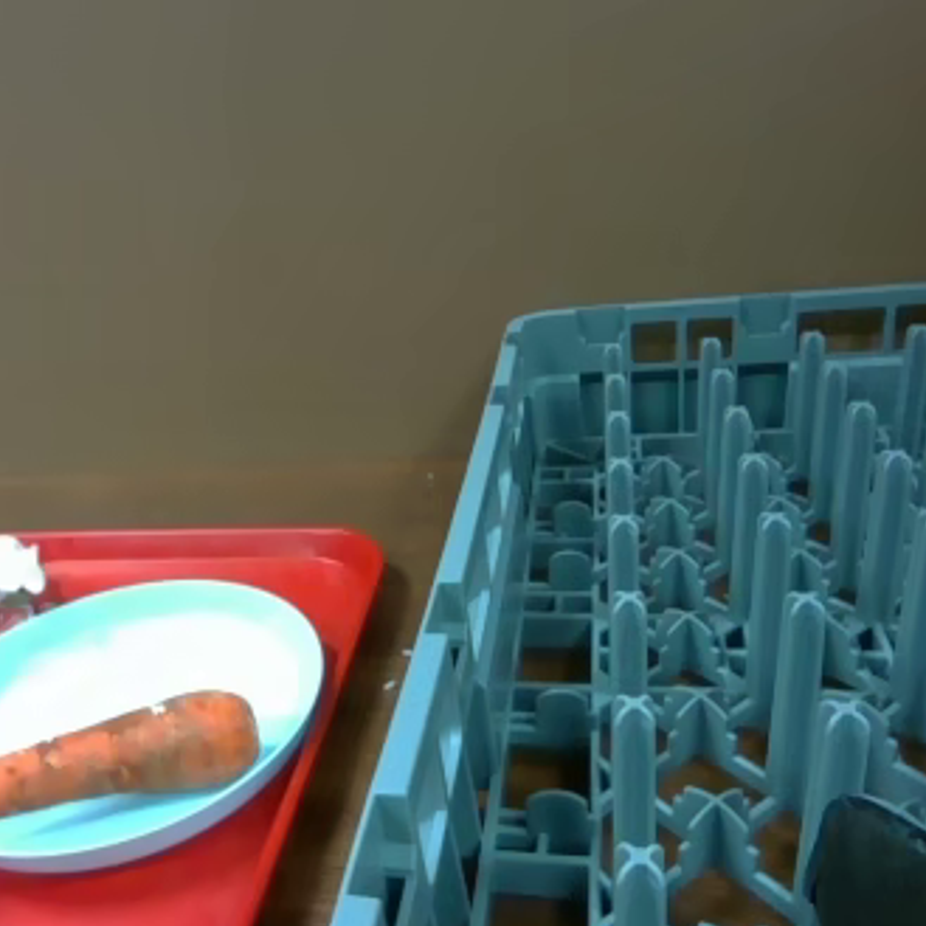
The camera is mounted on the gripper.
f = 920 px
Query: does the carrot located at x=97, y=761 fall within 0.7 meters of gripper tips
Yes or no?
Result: yes
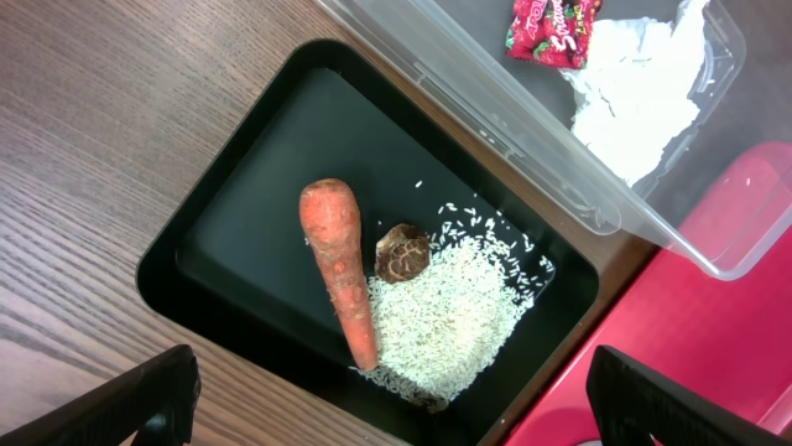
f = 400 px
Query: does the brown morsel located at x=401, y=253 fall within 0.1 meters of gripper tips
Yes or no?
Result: no
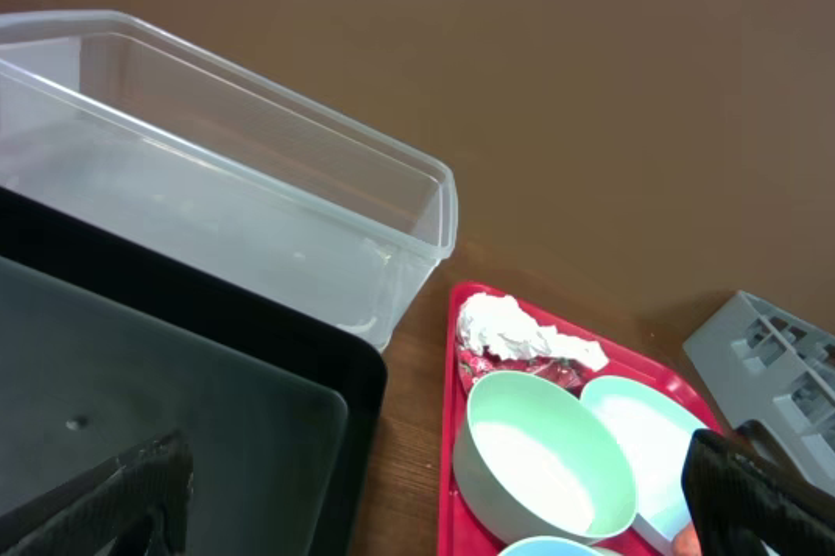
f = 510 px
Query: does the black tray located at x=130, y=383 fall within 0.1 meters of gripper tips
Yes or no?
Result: no
